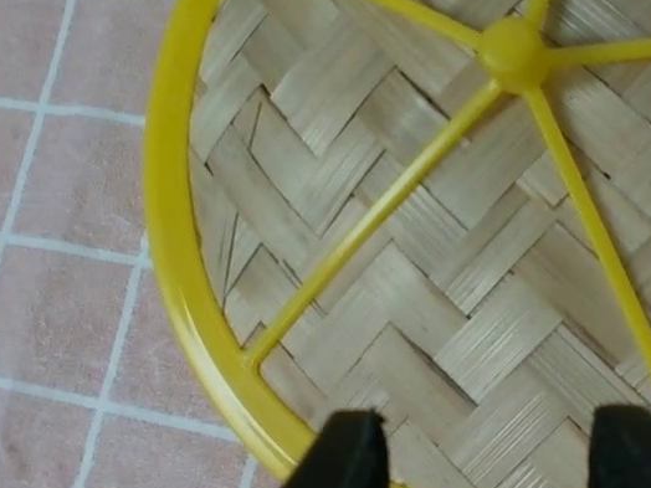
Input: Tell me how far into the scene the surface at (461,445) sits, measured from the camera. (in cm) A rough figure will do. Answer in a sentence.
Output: It's 25 centimetres away.
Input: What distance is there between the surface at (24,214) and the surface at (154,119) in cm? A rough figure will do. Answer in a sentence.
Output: It comes to 6 centimetres.
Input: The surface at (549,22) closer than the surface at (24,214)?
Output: Yes.
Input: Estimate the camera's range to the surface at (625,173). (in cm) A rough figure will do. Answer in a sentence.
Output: The surface at (625,173) sits about 24 centimetres away.
